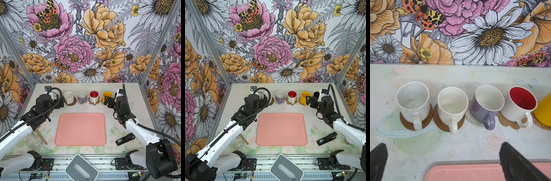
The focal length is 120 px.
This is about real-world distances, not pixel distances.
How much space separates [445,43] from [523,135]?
16.93 inches

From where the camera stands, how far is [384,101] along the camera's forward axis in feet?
1.272

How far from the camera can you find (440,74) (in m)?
0.510

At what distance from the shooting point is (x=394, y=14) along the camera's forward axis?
1.243ft

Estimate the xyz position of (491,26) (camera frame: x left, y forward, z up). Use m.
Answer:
(-0.121, 0.472, 0.240)

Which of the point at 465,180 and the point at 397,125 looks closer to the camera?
the point at 465,180

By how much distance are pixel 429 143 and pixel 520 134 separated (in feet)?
0.964

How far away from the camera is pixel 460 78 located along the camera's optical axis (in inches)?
20.39

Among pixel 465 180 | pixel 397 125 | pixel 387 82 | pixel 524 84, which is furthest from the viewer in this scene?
pixel 524 84

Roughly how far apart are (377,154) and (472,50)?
0.529 metres

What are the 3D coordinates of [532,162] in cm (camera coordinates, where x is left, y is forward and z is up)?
(-20.0, 37.3, -18.9)

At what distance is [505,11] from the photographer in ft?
1.440

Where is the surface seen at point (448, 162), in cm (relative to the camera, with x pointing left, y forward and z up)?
(3.5, 32.7, -18.3)

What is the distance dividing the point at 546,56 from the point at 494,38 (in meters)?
0.307

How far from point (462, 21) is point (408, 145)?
1.450ft

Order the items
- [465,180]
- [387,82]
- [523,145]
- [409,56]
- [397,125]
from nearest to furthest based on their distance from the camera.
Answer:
[465,180] < [397,125] < [523,145] < [387,82] < [409,56]

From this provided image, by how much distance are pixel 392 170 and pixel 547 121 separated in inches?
18.98

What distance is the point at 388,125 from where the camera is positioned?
1.134 feet

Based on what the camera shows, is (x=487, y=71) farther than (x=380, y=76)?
Yes

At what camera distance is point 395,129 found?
1.122 feet

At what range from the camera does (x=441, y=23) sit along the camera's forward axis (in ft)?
1.418

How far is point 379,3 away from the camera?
1.132 feet

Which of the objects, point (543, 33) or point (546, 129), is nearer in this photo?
point (546, 129)
